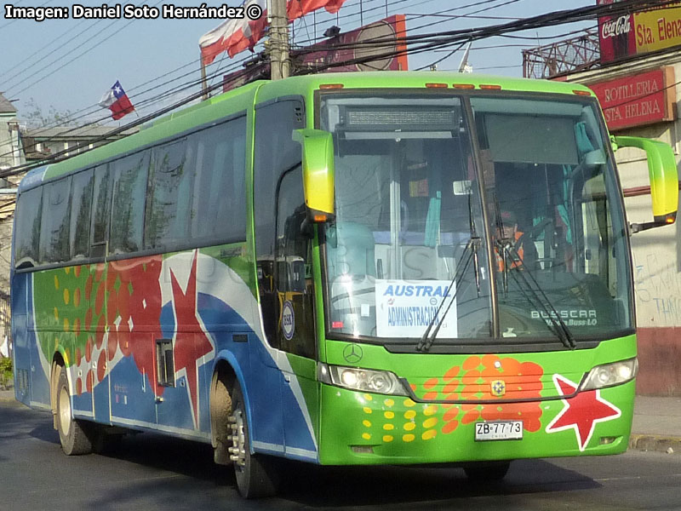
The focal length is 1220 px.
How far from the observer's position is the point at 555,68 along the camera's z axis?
66.2ft

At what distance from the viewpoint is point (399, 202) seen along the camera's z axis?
8.42 meters

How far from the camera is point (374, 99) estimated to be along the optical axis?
8.72 m

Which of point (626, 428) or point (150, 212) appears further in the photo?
point (150, 212)

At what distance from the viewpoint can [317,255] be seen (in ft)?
27.7

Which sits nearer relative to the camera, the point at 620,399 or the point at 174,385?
the point at 620,399

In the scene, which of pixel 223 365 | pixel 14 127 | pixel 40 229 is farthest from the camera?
pixel 14 127

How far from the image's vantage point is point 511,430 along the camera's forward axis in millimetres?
8289

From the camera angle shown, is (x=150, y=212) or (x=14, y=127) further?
(x=14, y=127)

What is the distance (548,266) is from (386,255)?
116 centimetres

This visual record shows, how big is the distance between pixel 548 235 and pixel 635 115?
32.3 feet

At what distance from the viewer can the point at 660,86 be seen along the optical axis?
1734 cm

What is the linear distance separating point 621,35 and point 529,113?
1038 cm

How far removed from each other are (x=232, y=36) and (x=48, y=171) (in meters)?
9.63

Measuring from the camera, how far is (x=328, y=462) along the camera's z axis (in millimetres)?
8312

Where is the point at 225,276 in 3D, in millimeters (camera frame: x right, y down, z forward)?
(-964, 174, 10211)

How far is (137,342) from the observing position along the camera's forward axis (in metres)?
12.6

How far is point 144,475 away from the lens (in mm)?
12102

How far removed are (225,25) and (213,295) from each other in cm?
1603

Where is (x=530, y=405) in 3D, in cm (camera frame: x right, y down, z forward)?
(130, 102, 832)

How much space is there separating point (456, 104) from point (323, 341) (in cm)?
199

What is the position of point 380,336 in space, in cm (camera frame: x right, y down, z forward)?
(27, 55, 821)

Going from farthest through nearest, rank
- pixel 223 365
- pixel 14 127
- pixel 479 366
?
pixel 14 127 → pixel 223 365 → pixel 479 366
